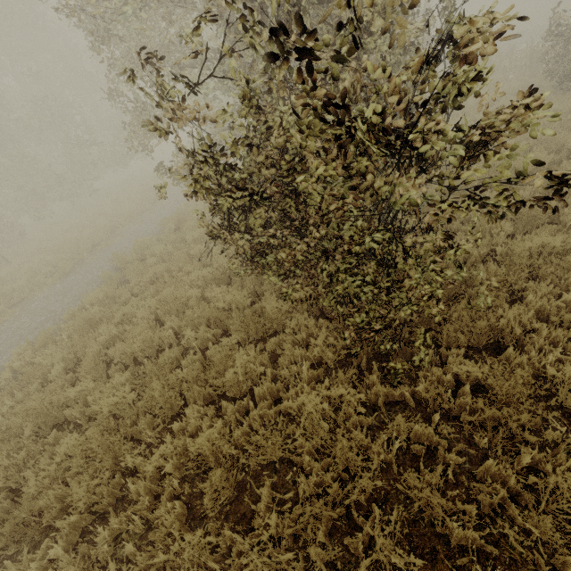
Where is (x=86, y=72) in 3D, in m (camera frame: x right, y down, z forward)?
(-13.10, -13.97, 18.75)

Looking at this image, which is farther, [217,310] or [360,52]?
[217,310]

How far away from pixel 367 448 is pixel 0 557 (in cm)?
484

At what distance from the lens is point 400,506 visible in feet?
9.77

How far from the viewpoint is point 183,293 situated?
6.46 metres

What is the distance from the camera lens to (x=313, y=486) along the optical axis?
3.22 m

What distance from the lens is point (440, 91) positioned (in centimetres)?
189

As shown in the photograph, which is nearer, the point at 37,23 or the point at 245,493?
the point at 245,493

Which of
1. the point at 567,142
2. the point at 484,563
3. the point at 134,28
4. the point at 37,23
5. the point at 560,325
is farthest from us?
the point at 37,23

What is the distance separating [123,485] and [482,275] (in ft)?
17.3

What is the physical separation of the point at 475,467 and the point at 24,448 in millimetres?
6046

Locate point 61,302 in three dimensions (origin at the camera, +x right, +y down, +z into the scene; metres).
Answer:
(-7.31, 0.54, 9.30)

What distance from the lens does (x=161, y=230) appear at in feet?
40.7

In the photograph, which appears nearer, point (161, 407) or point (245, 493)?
point (245, 493)

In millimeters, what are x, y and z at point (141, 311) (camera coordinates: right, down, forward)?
(-3267, 597, 6473)

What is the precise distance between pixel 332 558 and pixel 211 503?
1372 millimetres

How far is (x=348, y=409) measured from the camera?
145 inches

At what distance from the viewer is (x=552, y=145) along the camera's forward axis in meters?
7.52

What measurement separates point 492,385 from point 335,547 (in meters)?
2.49

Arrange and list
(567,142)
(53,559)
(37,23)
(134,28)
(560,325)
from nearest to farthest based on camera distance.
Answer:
(53,559) < (560,325) < (134,28) < (567,142) < (37,23)

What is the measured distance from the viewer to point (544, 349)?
12.0 ft

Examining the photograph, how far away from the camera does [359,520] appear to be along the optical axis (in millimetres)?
2830

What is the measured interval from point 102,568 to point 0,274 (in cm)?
1438
